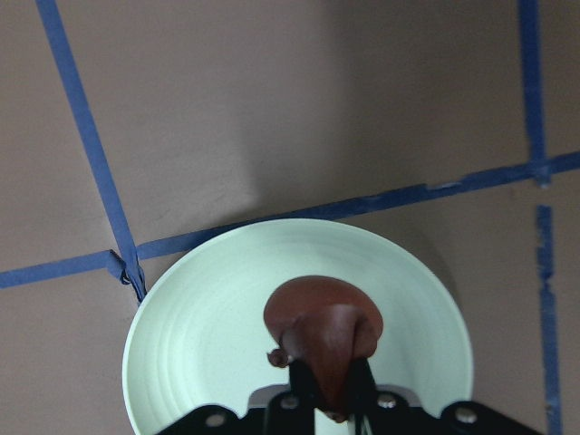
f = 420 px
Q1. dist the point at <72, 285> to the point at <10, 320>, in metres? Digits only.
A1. 0.047

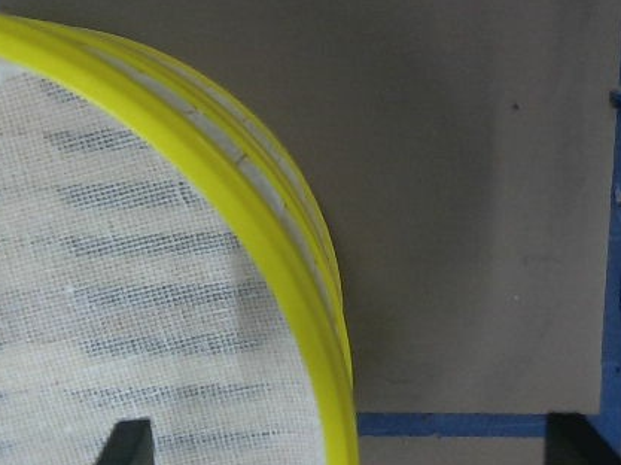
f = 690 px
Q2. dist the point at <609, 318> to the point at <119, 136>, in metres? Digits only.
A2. 0.202

